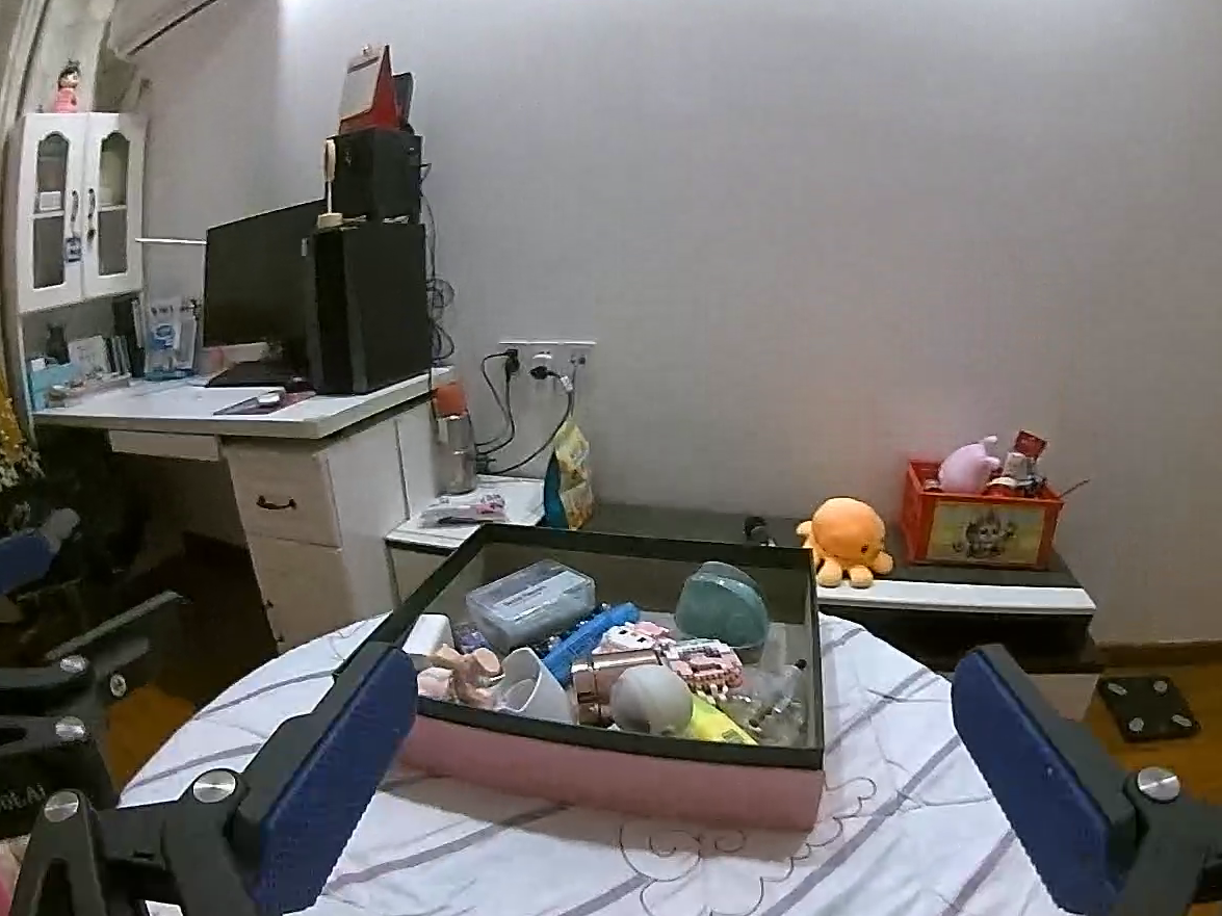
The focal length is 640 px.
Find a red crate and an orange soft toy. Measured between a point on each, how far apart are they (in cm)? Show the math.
Red crate: pixel (943, 527), depth: about 122.9 cm
Orange soft toy: pixel (846, 532), depth: about 118.4 cm
Difference in the image plane: about 22.4 cm
Depth difference = 122.9 - 118.4 = 4.5 cm
Total distance = sqrt(difference in the image plane^2 + depth difference^2) = sqrt(22.4^2 + 4.5^2) = 22.8 cm
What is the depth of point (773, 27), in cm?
116.8
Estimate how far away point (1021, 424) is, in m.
1.339
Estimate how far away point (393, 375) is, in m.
1.338
